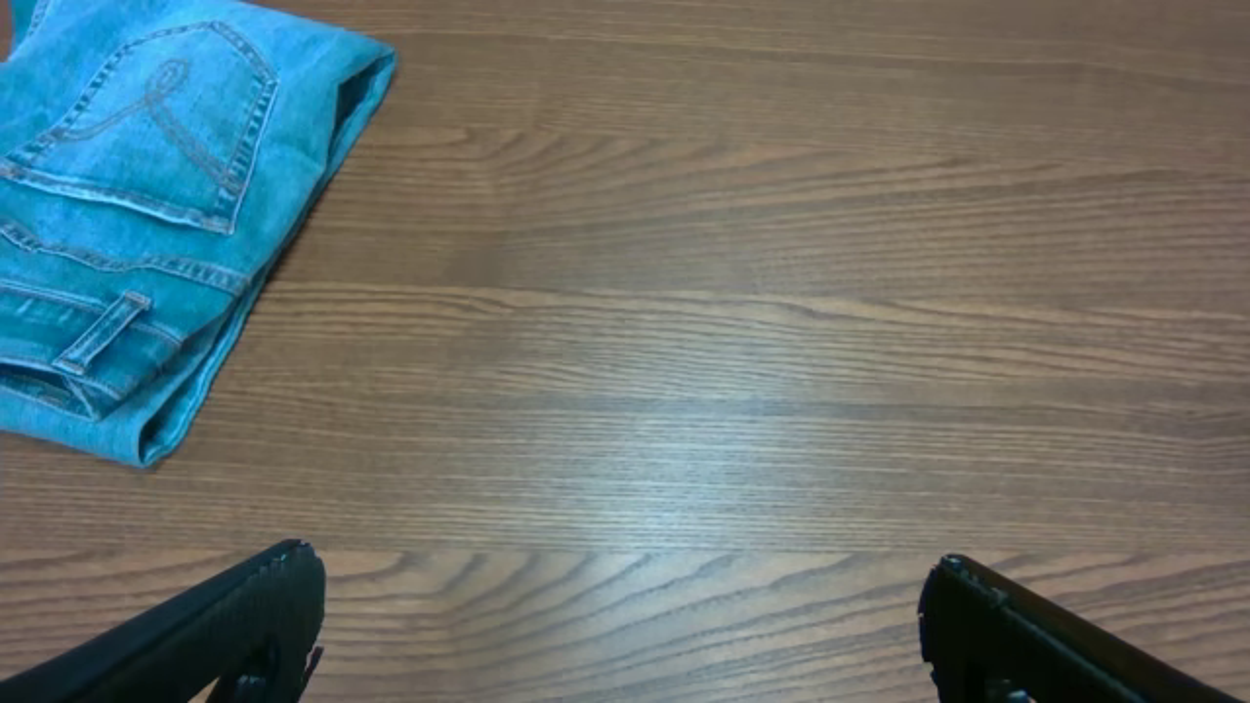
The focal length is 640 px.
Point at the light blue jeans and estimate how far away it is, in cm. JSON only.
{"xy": [188, 106], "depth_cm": 37.0}
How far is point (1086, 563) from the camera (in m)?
0.375
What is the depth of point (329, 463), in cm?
35.8
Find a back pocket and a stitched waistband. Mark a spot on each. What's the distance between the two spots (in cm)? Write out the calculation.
Back pocket: pixel (149, 147), depth ≈ 36.2 cm
Stitched waistband: pixel (84, 350), depth ≈ 30.3 cm
Difference in the image plane ≈ 11.8 cm
Depth difference = 36.2 - 30.3 = 5.9 cm
Distance = √(difference in the image plane² + depth difference²) = √(11.8² + 5.9²) = 13.2 cm
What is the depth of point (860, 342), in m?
0.412
